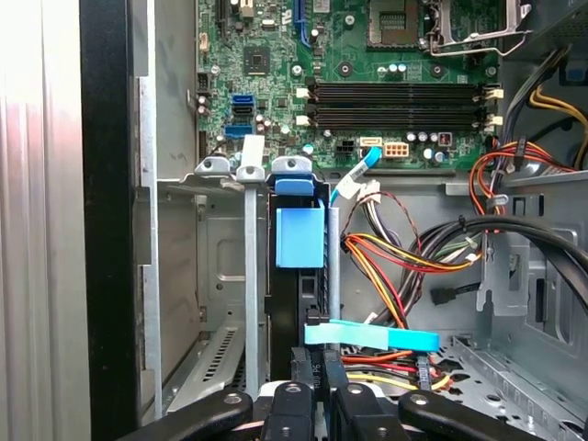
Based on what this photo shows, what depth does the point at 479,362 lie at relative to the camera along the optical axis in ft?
0.861

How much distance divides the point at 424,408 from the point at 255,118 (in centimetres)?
24.1

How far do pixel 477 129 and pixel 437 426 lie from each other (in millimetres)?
256

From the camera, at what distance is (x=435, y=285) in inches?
12.40

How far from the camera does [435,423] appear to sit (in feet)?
0.319

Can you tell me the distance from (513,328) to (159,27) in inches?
12.90

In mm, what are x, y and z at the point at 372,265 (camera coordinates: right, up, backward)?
(57, -30, -265)

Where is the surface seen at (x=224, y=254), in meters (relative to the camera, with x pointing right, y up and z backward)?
(-0.060, -0.025, -0.313)

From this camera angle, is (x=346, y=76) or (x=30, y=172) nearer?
(x=346, y=76)

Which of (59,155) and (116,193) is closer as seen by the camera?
(116,193)

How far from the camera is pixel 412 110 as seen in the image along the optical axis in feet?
0.944

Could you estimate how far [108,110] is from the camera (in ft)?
0.456

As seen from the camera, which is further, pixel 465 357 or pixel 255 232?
pixel 465 357

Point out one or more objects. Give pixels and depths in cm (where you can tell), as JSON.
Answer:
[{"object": "disk", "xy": [300, 266], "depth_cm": 15.8}, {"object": "cables", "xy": [405, 256]}]

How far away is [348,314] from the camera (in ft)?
1.038

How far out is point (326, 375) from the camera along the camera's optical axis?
12.9cm

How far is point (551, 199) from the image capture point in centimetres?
23.3

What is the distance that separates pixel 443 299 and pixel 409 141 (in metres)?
0.138
